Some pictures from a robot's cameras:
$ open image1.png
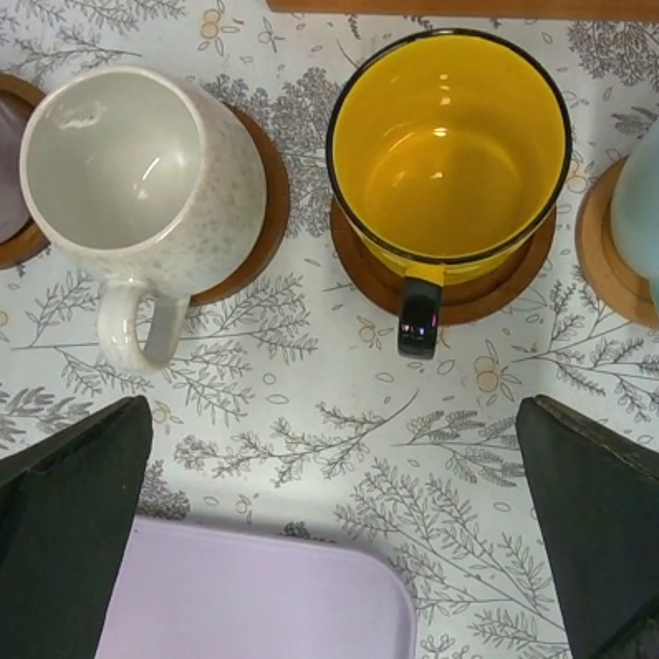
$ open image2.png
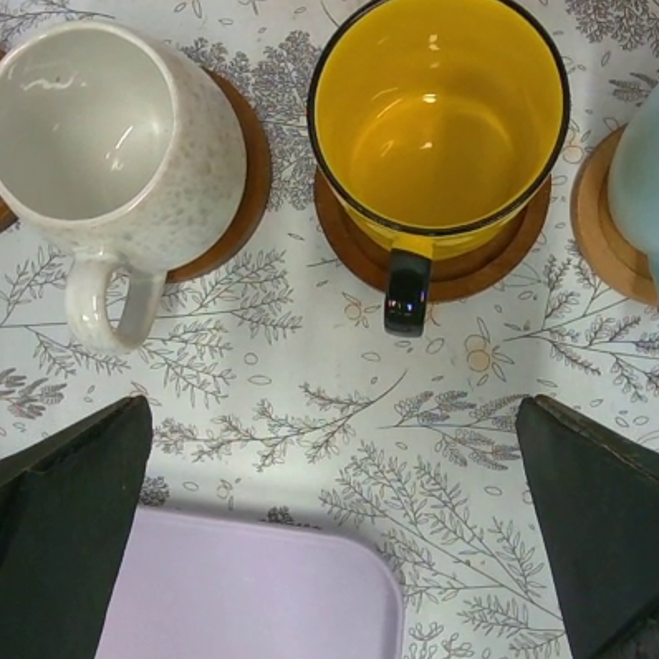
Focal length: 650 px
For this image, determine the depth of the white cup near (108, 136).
30.2 cm
